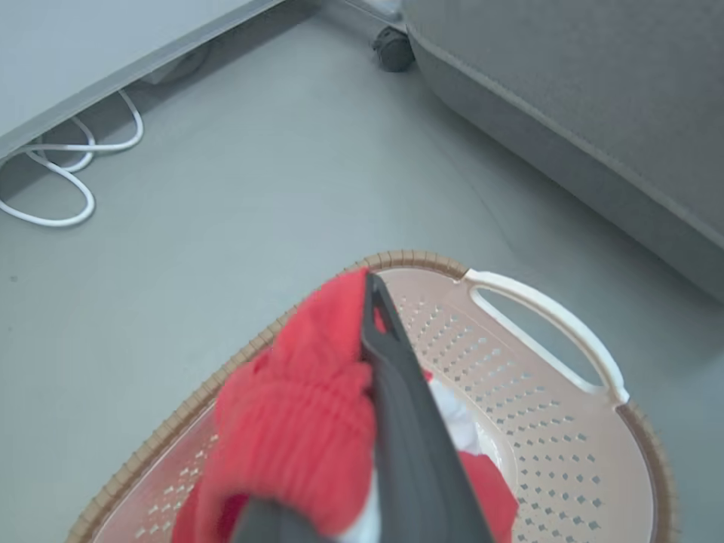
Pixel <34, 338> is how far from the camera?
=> About 369 mm.
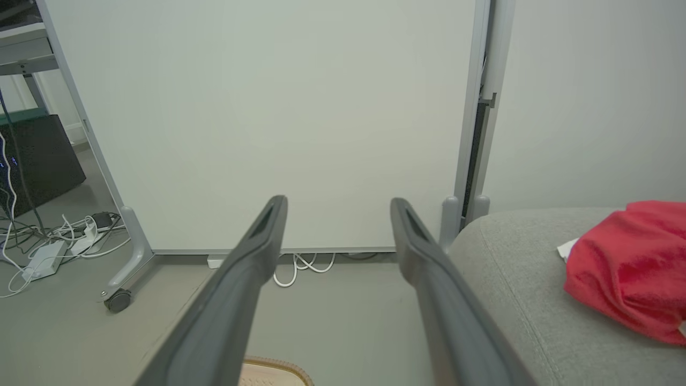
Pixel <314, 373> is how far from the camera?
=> About 553 mm.
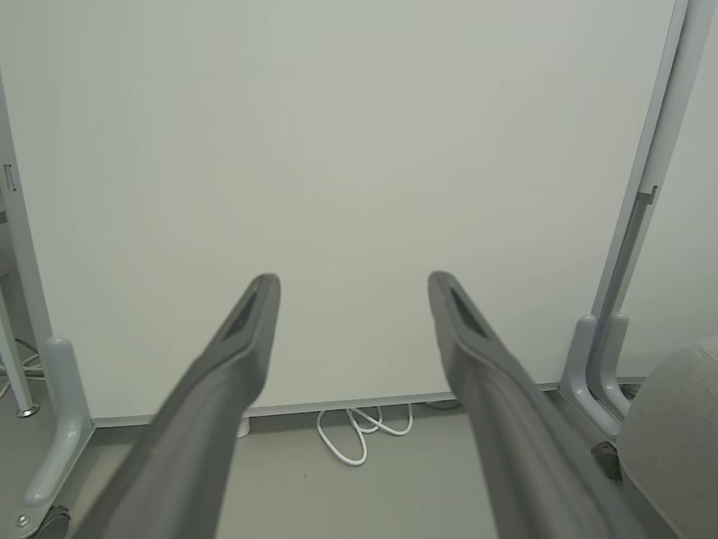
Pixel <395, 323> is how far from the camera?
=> About 724 mm.
